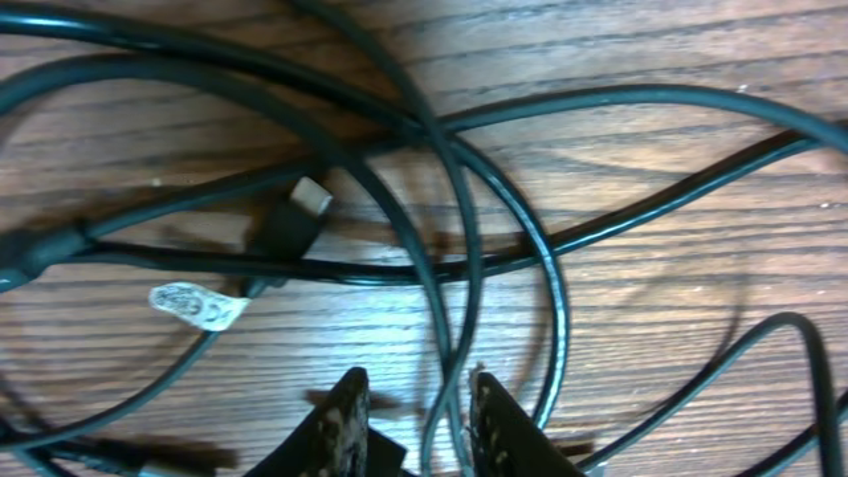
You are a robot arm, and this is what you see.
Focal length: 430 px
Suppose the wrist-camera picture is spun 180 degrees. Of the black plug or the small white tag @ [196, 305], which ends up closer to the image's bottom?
the black plug
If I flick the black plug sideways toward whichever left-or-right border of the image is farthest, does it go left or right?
right
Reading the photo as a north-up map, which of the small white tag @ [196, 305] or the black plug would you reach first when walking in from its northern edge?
the black plug
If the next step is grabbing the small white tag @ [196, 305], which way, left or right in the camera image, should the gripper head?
left
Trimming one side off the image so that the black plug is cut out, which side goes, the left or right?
left
